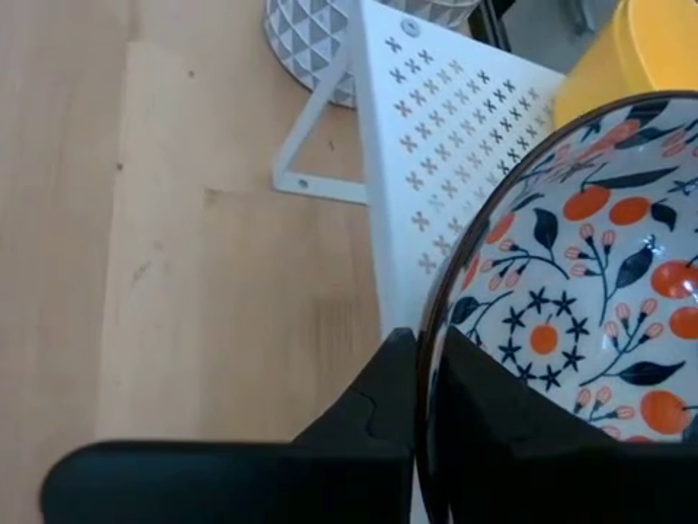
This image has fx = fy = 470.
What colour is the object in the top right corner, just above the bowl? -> Yellow
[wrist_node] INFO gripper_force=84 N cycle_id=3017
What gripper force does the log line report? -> 84 N
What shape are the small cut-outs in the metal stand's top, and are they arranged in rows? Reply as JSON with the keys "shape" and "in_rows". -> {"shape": "x-shaped", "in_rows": true}
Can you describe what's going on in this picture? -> A dark gripper is at the rim of a decorated bowl, with one finger on each side of it. Behind the bowl is a perforated metal stand on a wooden surface. Other items, including one with a geometric pattern, sit near the top edge.
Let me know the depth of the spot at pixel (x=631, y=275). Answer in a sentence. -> That's 14.1 cm.
